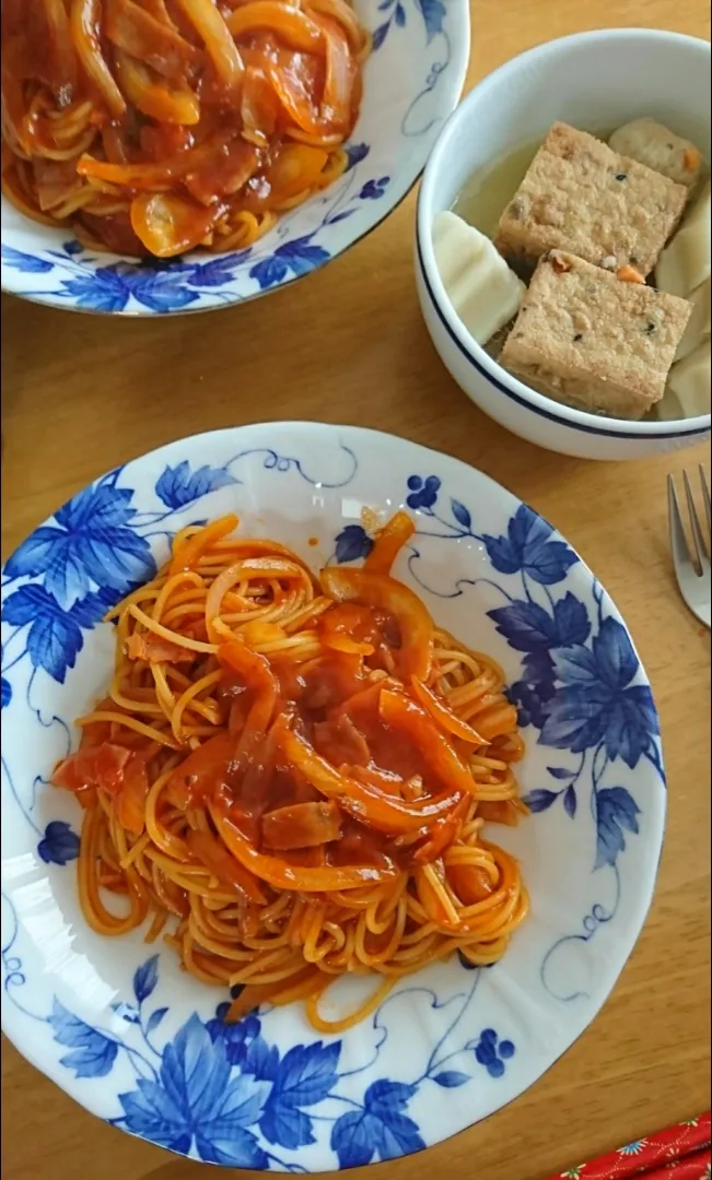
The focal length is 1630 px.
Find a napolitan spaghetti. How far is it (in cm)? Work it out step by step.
Pixel: (298, 775)
Edges: (163, 569), (421, 965)
Size in the image = sqrt((421 - 163)**2 + (965 - 569)**2) = 473 px
Real size ~ 16.4 cm
Depth = focal length * real size / size in the image = 1630 * 16.4 / 473 = 56.5 cm
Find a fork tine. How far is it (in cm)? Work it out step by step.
Pixel: (677, 529)
Edges: (669, 475), (678, 577)
Size in the image = sqrt((678 - 669)**2 + (577 - 475)**2) = 102 px
Real size ~ 3.8 cm
Depth = focal length * real size / size in the image = 1630 * 3.8 / 102 = 60.7 cm
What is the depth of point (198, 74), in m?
0.575
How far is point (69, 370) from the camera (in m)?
0.632
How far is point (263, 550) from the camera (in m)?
0.587
